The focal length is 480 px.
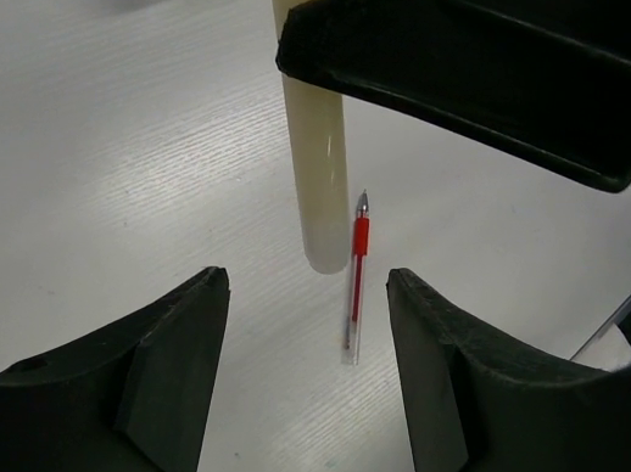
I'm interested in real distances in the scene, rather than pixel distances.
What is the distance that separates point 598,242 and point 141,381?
501 mm

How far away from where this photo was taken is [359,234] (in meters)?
0.371

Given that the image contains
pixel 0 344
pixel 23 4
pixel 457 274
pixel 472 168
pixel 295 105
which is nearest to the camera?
pixel 295 105

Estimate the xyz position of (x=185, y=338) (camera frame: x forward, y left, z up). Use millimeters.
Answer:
(110, 30, -23)

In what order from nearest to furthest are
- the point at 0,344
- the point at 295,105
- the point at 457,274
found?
the point at 295,105
the point at 0,344
the point at 457,274

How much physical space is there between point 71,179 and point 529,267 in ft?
1.249

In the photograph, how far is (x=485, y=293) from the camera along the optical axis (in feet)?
1.343

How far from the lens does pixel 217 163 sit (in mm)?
346

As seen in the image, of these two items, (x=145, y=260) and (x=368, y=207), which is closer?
(x=145, y=260)

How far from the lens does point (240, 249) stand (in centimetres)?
34.0

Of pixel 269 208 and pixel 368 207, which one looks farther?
pixel 368 207

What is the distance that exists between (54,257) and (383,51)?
270mm

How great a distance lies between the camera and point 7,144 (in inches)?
11.78

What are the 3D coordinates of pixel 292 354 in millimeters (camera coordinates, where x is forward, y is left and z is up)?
(339, 16, -84)

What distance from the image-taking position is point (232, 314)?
1.079 ft

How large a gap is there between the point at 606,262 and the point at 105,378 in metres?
0.513

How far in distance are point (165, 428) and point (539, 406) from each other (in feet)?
0.250

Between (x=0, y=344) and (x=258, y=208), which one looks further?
(x=258, y=208)

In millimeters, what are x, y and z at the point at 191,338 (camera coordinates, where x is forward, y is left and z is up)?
(114, 29, -24)

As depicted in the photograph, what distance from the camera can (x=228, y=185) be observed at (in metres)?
0.346

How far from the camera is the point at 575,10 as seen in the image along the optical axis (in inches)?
3.54

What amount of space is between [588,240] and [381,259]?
23.8cm

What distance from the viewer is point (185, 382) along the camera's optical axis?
0.362 feet
